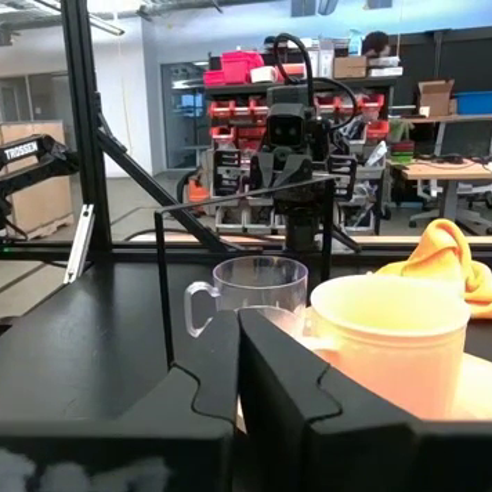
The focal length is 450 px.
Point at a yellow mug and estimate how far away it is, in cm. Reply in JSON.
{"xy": [390, 319], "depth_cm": 28.7}
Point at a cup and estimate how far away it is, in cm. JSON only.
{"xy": [259, 270], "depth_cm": 36.4}
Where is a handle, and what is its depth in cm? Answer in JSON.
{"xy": [199, 285], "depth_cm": 33.3}
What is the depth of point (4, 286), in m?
2.99
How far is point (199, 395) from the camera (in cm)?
6.3
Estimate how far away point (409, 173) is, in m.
2.37
